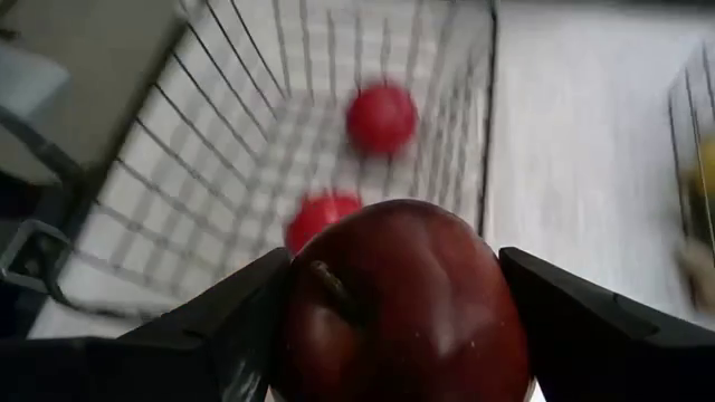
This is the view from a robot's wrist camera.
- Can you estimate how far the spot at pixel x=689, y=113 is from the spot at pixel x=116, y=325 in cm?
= 58.5
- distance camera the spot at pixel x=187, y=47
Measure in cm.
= 42.2
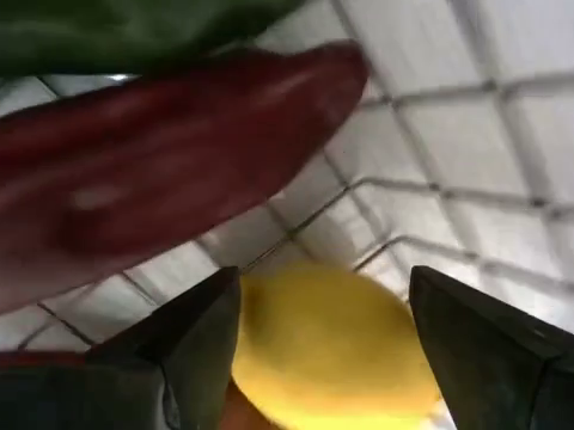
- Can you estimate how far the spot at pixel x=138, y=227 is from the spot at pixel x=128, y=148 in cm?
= 2.2
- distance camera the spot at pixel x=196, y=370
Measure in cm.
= 7.0
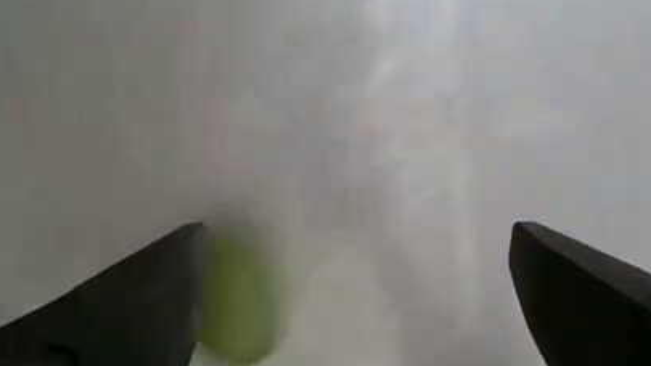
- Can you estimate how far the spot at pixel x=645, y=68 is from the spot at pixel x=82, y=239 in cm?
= 27.0
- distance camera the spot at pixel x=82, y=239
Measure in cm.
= 23.5
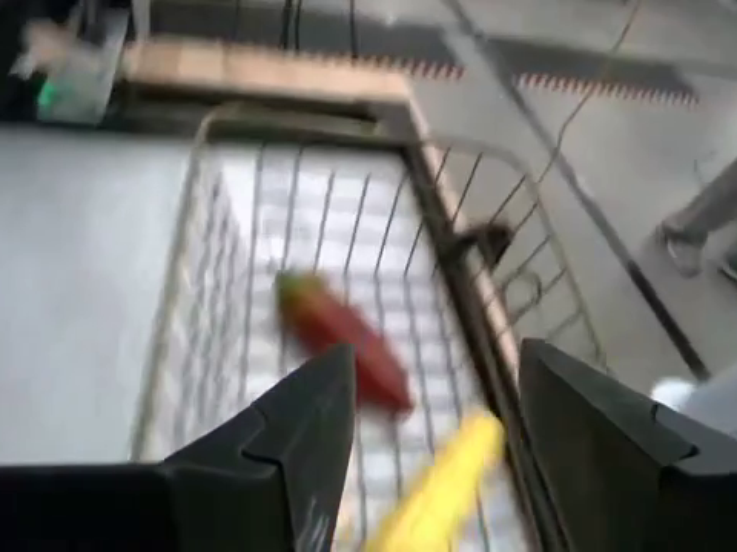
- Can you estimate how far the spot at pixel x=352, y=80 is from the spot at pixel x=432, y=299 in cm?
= 31.6
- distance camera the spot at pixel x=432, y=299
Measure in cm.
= 41.9
